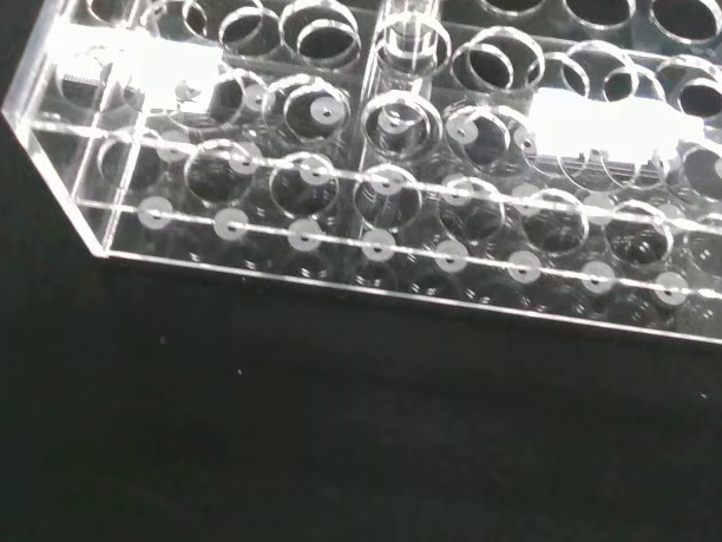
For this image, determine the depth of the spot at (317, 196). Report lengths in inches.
8.4
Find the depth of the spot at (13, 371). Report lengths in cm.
21.4
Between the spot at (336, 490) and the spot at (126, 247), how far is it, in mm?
100
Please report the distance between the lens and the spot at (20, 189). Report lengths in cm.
23.7
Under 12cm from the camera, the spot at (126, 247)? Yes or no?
no
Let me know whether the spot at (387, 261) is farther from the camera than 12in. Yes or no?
no
